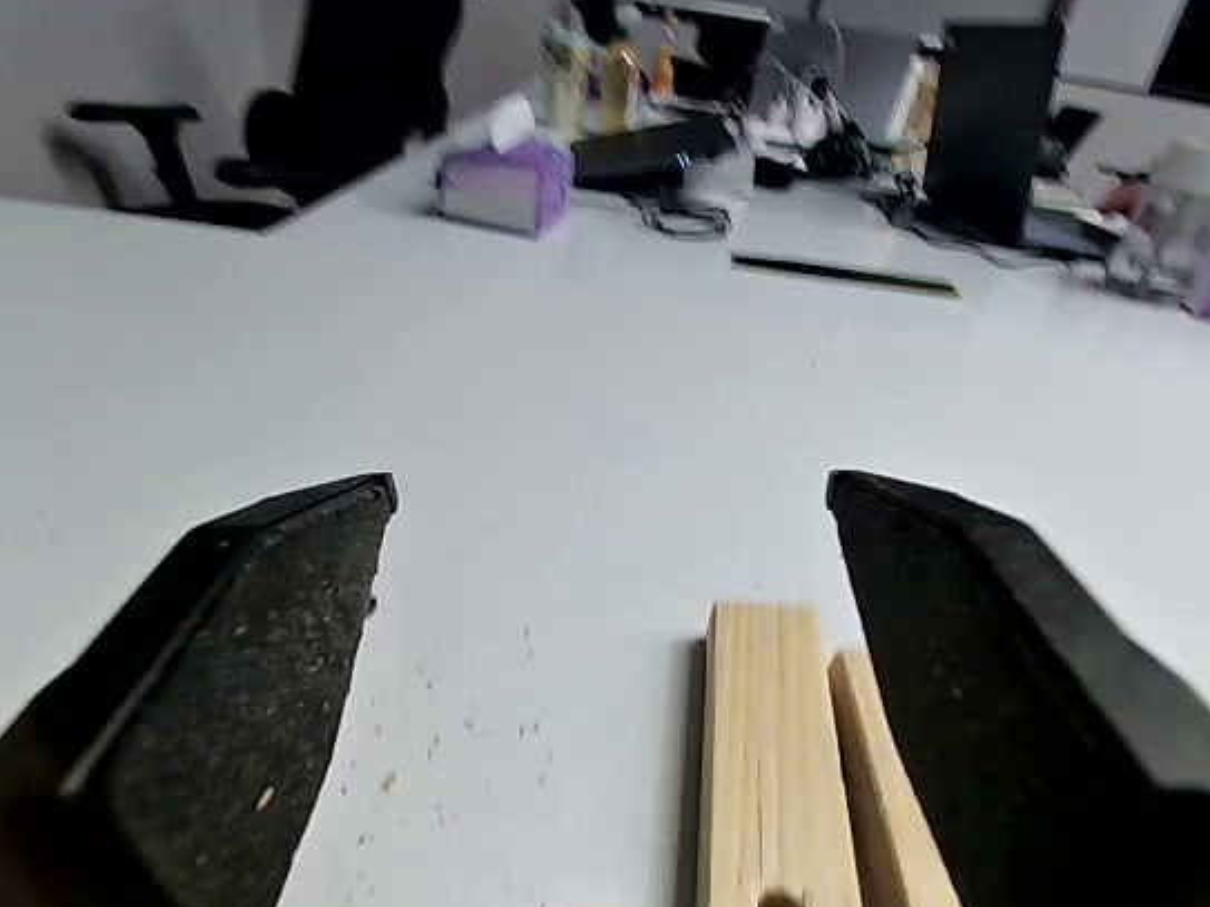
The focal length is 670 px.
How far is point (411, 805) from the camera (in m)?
0.176
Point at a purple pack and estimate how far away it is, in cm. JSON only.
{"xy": [513, 190], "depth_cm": 60.3}
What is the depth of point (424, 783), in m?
0.181
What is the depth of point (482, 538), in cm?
27.0
